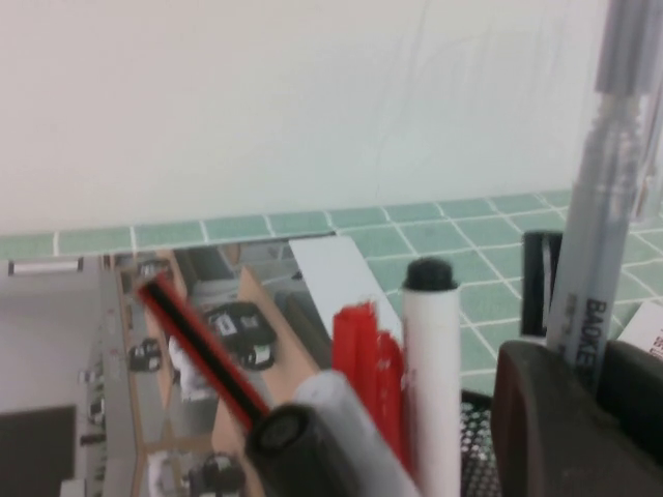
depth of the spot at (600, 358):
10.5cm
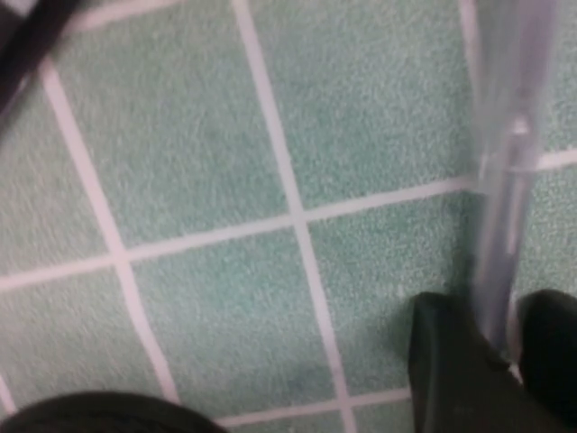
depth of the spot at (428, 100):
10.0cm
